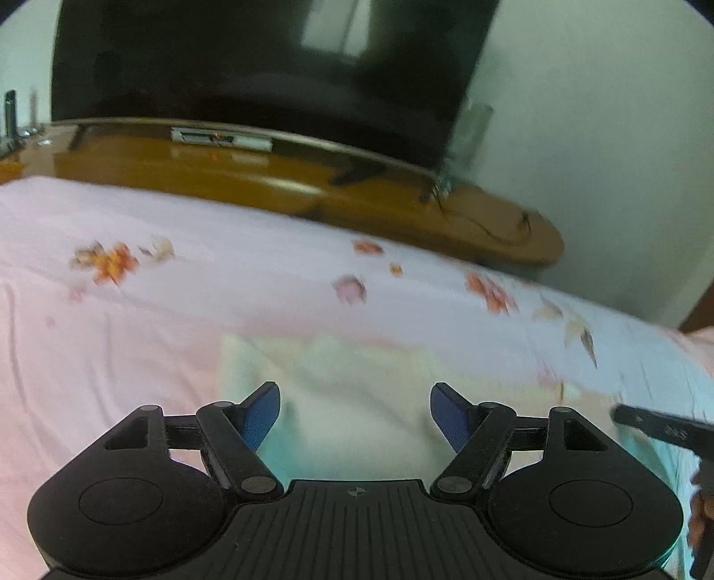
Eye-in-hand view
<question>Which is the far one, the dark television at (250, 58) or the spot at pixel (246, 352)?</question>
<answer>dark television at (250, 58)</answer>
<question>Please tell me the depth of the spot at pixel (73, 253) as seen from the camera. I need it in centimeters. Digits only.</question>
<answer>22.6</answer>
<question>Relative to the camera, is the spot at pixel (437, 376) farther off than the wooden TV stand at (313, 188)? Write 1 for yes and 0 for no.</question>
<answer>0</answer>
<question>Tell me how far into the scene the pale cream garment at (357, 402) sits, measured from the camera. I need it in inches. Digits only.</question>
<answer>8.3</answer>
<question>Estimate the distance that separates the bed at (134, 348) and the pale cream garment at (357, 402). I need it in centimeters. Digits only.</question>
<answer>15.7</answer>
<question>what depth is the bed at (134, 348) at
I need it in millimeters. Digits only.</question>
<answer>190</answer>
